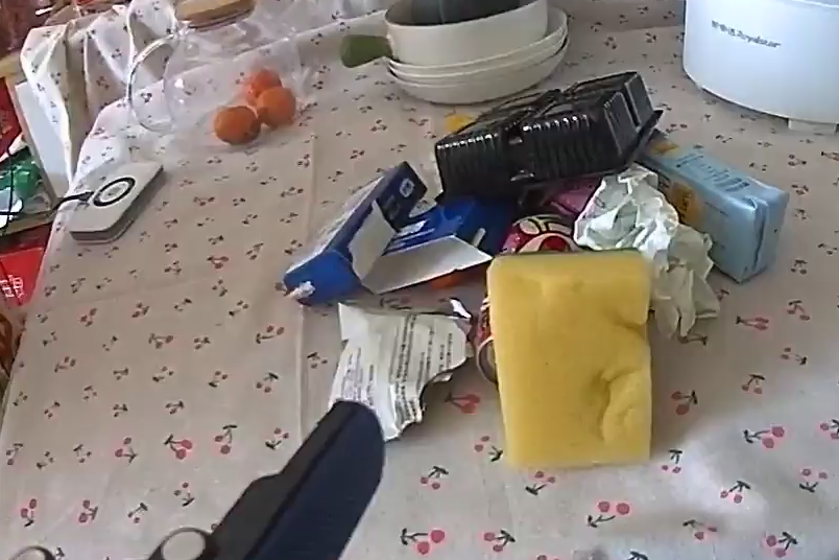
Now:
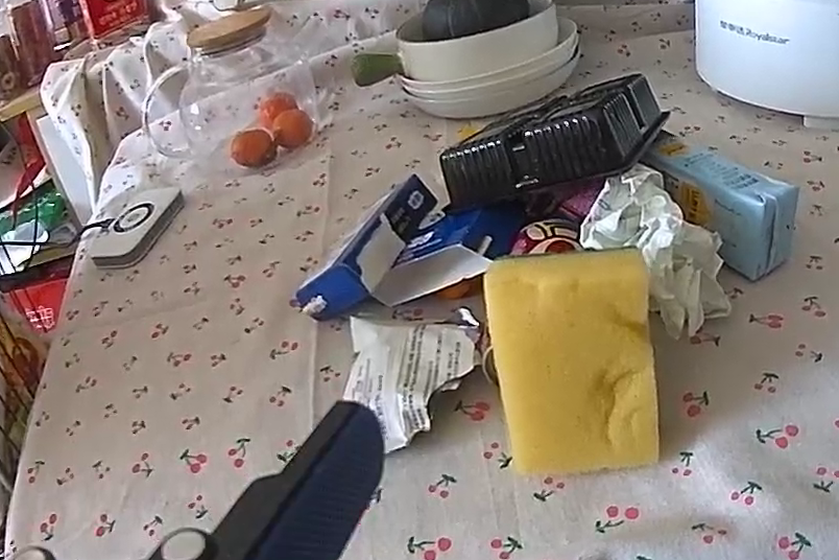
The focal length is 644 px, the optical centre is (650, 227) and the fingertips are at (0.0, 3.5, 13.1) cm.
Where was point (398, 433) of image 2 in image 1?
[390, 424]
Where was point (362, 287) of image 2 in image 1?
[353, 275]
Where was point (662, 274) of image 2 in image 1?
[658, 275]
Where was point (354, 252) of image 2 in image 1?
[345, 239]
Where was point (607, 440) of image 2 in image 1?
[600, 436]
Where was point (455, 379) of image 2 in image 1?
[447, 371]
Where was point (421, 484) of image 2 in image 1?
[412, 475]
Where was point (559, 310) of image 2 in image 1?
[562, 309]
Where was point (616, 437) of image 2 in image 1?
[609, 433]
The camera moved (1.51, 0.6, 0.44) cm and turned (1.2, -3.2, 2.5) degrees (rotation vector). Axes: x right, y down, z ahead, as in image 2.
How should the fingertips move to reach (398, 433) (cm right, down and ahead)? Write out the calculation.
Match in image 1: (390, 424)
Lens distortion: noticeable, but triangulation still works here
Corrected for the turn = (390, 424) rotated by (-1.2, 3.2, -2.5) degrees = (438, 445)
Shift in x = 438 - 398 = 40 px
Pixels from centre = 438 - 650 = -212 px
Depth = (focal length · move right - pixels from centre · move ahead) / shift = (644 · 1.51 - (-212) · 0.44) / 40 = (972.44 - (-93.28)) / 40 = 1065.72 / 40 = 26.6 cm
Right of the camera ≈ -11.5 cm
Down from the camera ≈ 9.3 cm
From the fingertips = (right, down, depth) - fingertips = (-11.5, 9.3, 26.6) - (0.0, 3.5, 13.1) = (-11.5, 5.8, 13.5) cm
Would the fingertips close on that exact spot? no
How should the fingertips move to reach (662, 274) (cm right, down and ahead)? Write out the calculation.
Match in image 1: (658, 275)
Lens distortion: small
Corrected for the turn = (658, 275) rotated by (-1.2, 3.2, -2.5) degrees = (696, 288)
Shift in x = 696 - 662 = 34 px
Pixels from centre = 696 - 650 = 46 px
Depth = (focal length · move right - pixels from centre · move ahead) / shift = (644 · 1.51 - 46 · 0.44) / 34 = (972.44 - 20.24) / 34 = 952.2 / 34 = 28.0 cm
Right of the camera = (x - centre x) · depth / focal length = (662 - 650) · 28.0 / 644 = 0.5 cm
Down from the camera = (y - centre y) · depth / focal length = (274 - 227) · 28.0 / 644 = 2.0 cm
From the fingertips = (right, down, depth) - fingertips = (0.5, 2.0, 28.0) - (0.0, 3.5, 13.1) = (0.5, -1.5, 14.9) cm
Would the fingertips close on that exact spot? no
